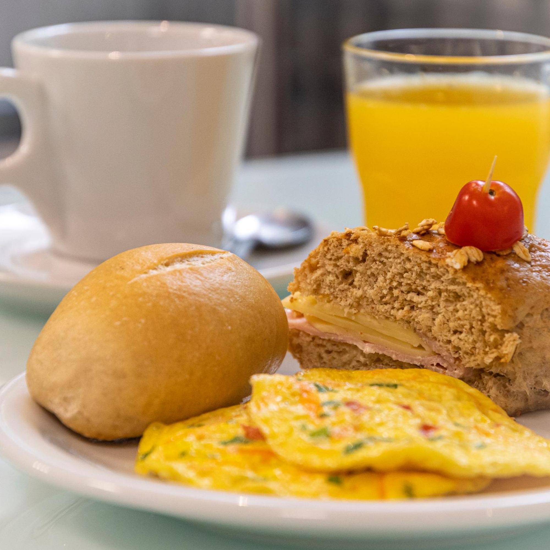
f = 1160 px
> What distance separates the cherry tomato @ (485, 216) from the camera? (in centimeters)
37.7 centimeters.
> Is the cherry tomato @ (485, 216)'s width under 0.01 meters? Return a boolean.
False
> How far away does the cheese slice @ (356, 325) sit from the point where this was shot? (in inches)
16.0 inches.
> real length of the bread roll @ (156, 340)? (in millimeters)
81 millimeters.
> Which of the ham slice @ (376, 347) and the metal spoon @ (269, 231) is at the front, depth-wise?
The ham slice.
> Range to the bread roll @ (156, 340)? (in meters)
0.349 meters.
